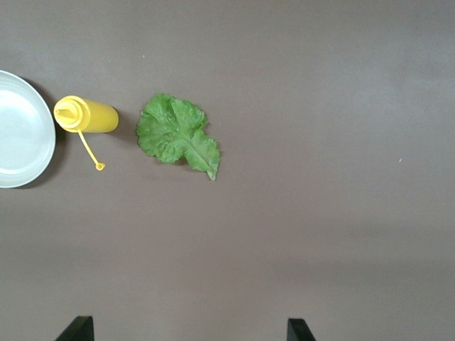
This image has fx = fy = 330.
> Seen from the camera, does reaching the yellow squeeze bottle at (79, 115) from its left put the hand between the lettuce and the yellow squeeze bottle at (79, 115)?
No.
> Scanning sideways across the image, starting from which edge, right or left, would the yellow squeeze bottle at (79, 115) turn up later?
Right.
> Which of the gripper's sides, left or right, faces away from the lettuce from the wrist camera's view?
Right.
